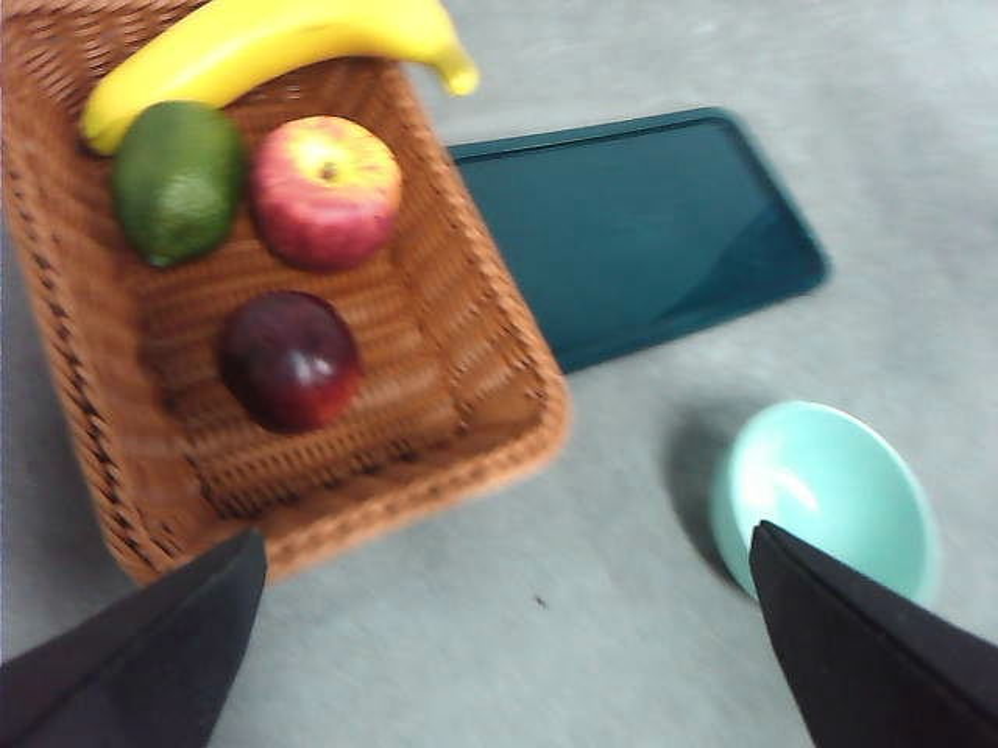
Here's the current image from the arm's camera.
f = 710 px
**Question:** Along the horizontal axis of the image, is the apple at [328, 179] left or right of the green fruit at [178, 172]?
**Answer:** right

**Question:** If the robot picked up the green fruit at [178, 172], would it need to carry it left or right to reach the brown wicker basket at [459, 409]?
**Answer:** right

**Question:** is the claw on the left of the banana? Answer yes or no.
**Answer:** no

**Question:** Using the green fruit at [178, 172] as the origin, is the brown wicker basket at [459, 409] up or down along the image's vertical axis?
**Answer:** down

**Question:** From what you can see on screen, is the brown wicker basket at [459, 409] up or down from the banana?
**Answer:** down

